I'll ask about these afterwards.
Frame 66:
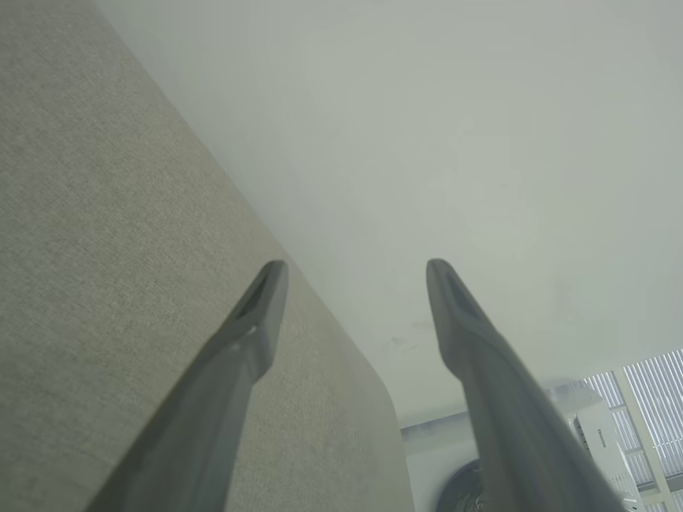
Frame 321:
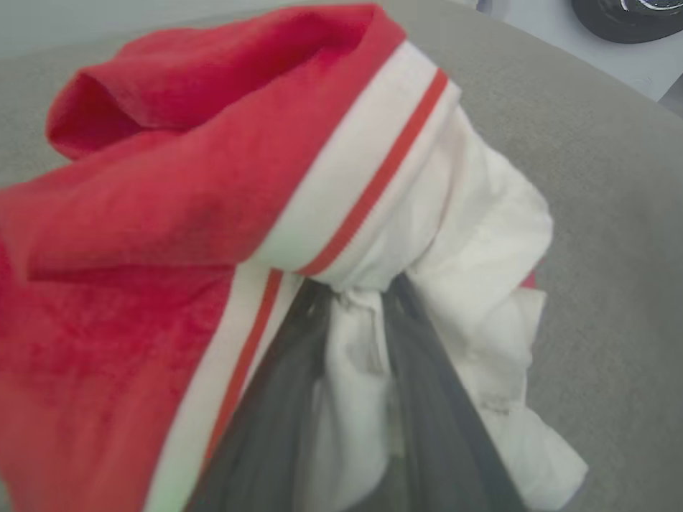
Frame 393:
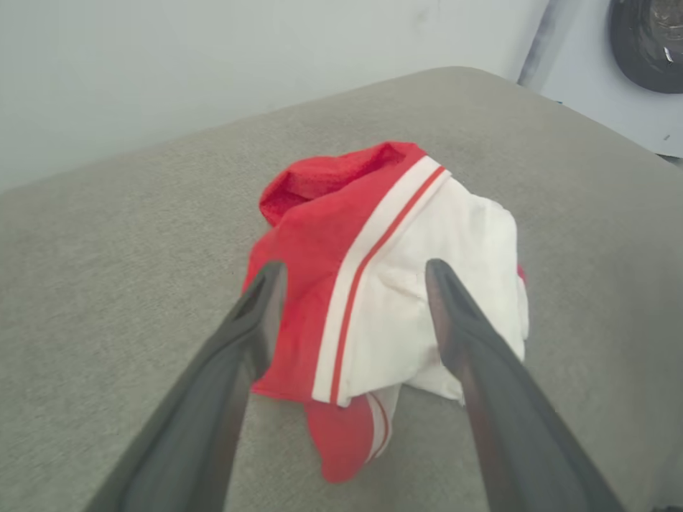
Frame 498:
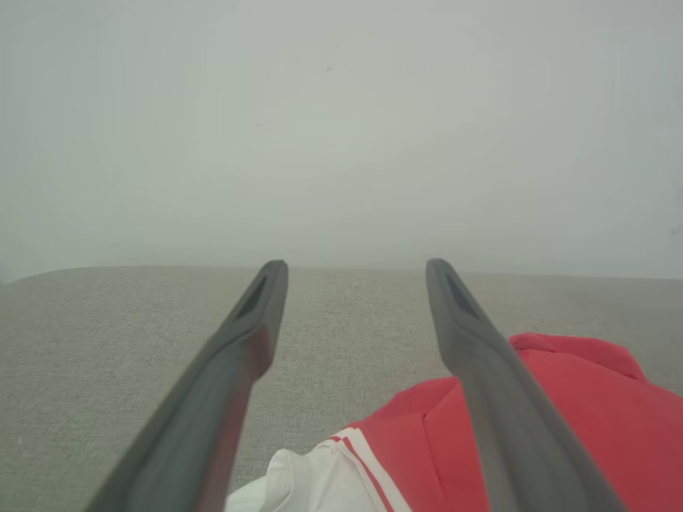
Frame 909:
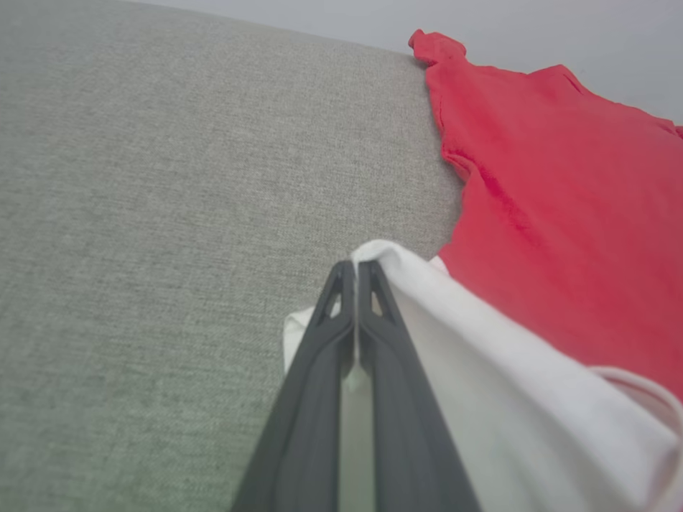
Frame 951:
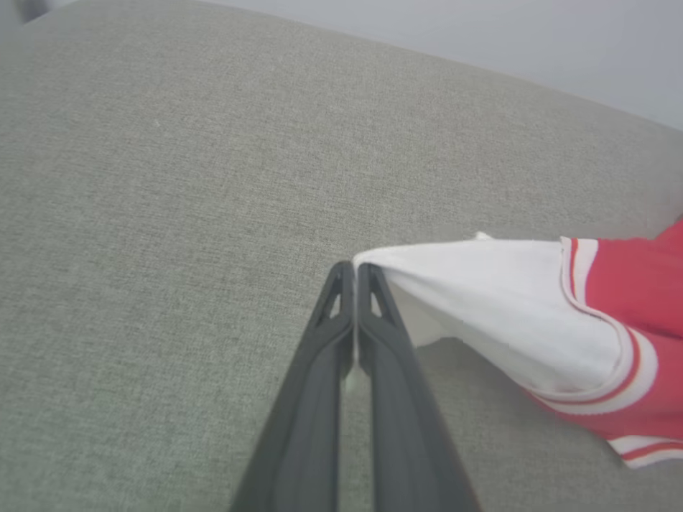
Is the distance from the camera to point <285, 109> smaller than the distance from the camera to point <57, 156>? no
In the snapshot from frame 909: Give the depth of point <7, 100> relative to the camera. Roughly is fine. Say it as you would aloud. seven inches
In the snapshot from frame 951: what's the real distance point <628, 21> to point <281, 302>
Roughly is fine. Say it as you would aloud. twenty-seven inches
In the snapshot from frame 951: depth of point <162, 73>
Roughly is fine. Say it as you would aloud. eleven inches
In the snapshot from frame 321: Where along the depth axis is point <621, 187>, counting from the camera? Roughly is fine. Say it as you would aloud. nine inches
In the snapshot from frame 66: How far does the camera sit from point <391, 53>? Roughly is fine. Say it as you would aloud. twenty-one inches
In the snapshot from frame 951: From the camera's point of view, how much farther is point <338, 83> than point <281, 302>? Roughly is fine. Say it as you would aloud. five inches
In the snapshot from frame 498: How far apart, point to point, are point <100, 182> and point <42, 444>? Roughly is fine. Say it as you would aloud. twenty inches
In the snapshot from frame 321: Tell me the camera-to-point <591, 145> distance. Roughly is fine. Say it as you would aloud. ten inches
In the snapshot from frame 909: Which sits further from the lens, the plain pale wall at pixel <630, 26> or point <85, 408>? the plain pale wall at pixel <630, 26>
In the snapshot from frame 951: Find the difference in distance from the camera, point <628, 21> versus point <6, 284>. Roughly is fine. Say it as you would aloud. twelve inches
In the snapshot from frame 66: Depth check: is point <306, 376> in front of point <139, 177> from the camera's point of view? no
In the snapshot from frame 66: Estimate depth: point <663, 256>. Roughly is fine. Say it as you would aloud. thirty-two inches
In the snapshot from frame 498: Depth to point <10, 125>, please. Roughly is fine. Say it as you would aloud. twenty-three inches
